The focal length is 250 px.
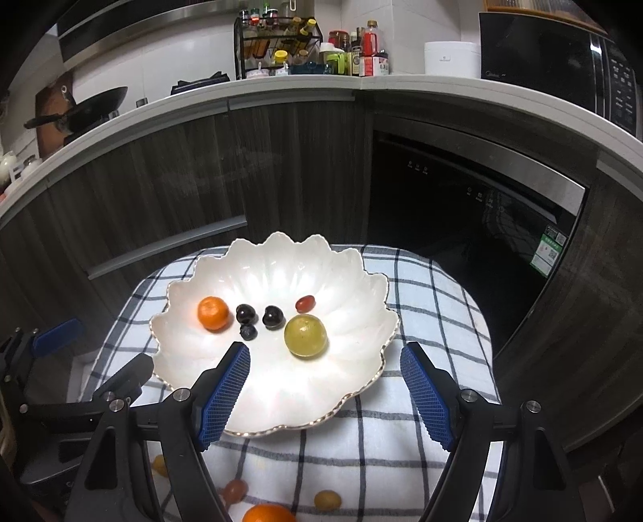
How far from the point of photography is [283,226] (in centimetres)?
77.0

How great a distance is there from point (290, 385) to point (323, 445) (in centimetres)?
7.6

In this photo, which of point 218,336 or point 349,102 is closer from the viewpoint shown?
point 218,336

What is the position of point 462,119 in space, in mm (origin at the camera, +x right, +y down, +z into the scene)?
(273, -313, 364)

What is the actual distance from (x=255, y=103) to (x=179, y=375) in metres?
0.619

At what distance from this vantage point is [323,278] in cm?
35.1

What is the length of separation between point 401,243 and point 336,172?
29.8 cm

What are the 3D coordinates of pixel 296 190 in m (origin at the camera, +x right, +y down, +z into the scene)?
(-0.088, -0.262, 0.713)

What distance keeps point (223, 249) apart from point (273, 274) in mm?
170

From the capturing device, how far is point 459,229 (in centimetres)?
49.2

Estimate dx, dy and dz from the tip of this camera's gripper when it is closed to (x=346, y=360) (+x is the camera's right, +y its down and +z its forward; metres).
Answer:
(0.022, 0.058, 0.140)

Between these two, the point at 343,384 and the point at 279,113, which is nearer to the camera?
the point at 343,384

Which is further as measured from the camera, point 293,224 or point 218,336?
point 293,224

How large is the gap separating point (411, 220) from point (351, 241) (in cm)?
32.0

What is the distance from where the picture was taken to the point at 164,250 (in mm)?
628

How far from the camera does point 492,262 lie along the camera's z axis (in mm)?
427

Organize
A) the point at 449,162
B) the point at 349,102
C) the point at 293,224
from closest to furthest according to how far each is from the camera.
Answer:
the point at 449,162, the point at 349,102, the point at 293,224

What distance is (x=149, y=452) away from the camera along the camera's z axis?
0.172m

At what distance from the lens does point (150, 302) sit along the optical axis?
35.0 cm

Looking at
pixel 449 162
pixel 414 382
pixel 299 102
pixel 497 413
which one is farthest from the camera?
pixel 299 102

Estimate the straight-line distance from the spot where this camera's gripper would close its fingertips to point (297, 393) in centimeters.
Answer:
14.7

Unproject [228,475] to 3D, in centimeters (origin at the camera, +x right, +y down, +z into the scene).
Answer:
(-9.6, 19.7, 17.2)

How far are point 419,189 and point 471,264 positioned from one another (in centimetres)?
22.6

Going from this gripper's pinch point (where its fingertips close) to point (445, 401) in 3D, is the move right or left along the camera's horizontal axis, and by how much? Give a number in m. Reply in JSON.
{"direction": "right", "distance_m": 0.041}

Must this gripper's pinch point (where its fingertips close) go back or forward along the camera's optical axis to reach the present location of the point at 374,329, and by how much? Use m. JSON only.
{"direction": "forward", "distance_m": 0.140}

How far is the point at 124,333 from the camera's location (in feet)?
0.961

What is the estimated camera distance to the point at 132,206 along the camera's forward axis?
50.9 cm
